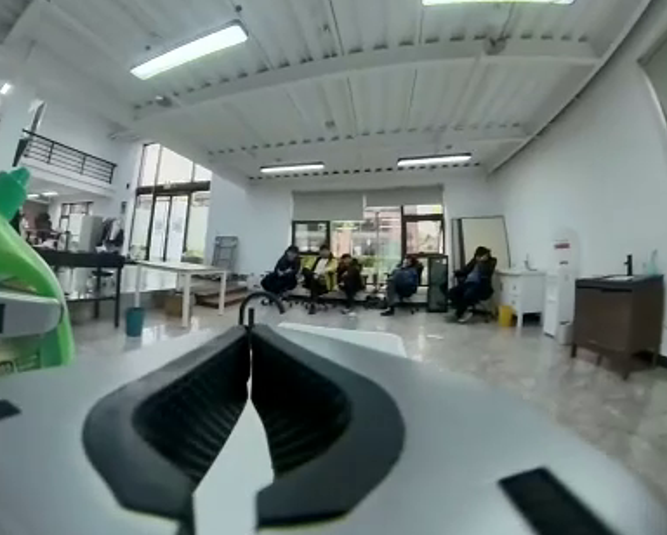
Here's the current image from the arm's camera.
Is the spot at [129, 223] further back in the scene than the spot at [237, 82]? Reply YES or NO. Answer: YES.
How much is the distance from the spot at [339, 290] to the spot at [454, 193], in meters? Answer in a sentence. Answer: As the crow flies, the spot at [339, 290] to the spot at [454, 193] is 3.13 metres.
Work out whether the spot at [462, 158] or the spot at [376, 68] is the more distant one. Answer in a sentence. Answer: Of the spot at [462, 158] and the spot at [376, 68], the one sitting further away is the spot at [462, 158].
